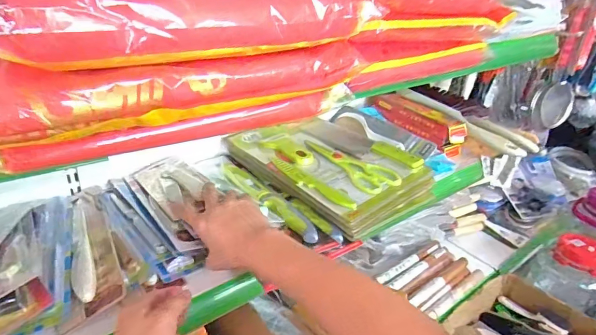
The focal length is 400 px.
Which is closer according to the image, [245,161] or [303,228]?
[303,228]

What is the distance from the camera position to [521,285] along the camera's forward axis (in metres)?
1.001

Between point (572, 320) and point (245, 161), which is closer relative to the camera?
point (245, 161)

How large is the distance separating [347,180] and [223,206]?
232mm

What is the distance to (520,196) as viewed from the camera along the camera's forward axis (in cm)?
115.4

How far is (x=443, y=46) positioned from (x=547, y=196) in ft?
2.974

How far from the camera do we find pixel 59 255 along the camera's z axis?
479mm

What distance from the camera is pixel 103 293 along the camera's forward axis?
0.443 m

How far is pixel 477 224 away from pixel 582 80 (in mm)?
493

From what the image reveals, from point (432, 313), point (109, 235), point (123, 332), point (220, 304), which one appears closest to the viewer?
point (123, 332)

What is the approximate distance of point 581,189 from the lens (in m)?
1.282

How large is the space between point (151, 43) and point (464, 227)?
3.540 ft

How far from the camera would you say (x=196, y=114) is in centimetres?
29.4

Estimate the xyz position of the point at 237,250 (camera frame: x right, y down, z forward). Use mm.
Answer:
(-68, 93, 448)

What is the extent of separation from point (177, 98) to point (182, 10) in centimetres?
5.7

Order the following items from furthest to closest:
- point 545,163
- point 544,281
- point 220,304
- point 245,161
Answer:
point 545,163
point 544,281
point 245,161
point 220,304

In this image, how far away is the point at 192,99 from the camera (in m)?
0.281

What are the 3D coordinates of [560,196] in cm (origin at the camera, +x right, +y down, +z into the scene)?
(75.4, 8.4, 114.6)

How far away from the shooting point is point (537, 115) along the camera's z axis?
3.793 feet

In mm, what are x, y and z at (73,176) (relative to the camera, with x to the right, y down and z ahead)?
(-348, 13, 619)

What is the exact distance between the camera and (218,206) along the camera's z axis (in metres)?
0.493

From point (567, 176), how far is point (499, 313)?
0.573 meters
